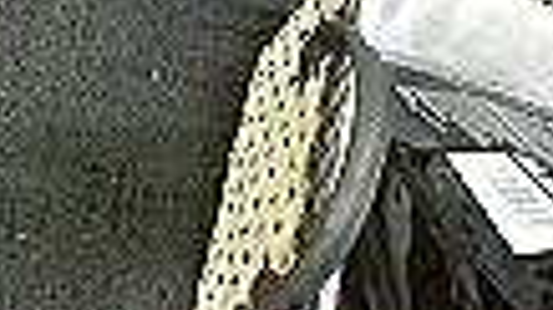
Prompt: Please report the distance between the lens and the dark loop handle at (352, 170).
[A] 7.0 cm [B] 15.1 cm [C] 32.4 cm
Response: [B]

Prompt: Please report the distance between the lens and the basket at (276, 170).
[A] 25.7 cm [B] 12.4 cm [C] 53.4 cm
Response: [A]

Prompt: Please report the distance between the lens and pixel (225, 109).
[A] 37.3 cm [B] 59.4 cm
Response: [A]

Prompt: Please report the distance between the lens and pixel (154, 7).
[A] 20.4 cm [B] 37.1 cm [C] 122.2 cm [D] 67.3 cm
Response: [B]

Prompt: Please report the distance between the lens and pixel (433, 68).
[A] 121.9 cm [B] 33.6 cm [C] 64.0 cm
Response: [B]

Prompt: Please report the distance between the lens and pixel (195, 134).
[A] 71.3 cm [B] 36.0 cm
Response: [B]

